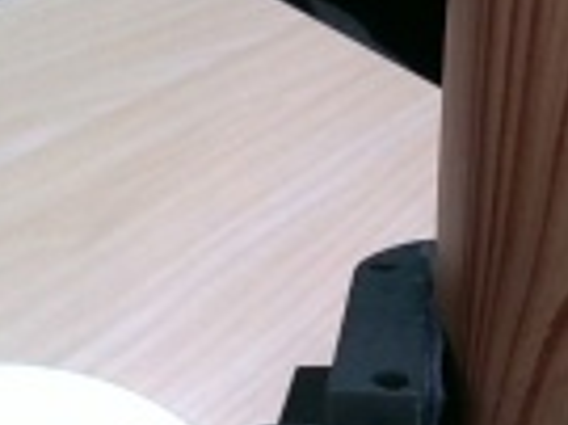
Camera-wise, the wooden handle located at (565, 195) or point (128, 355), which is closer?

The wooden handle located at (565, 195) is closer.

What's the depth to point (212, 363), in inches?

Depth: 15.1 inches.

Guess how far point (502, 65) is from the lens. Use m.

Close to 0.079 meters.

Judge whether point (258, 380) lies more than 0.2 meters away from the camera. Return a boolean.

true

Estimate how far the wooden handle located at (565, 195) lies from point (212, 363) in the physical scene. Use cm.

The distance is about 31.5 centimeters.

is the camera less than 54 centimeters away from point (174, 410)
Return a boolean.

true

